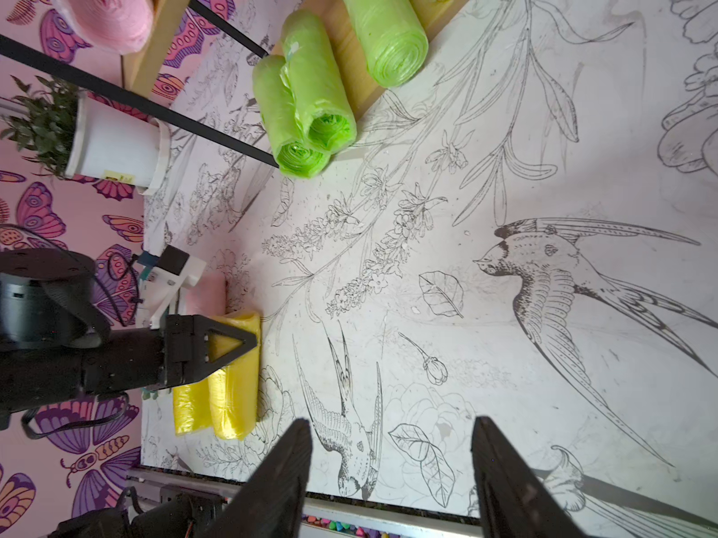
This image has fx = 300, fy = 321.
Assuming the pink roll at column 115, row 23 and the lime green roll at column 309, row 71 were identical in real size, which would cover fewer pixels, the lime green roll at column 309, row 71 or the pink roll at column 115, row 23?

the lime green roll

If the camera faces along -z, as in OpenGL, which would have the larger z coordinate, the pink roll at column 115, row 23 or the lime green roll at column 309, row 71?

the pink roll

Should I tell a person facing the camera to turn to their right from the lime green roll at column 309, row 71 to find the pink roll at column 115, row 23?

yes

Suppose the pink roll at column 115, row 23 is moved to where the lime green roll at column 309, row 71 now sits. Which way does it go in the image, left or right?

right

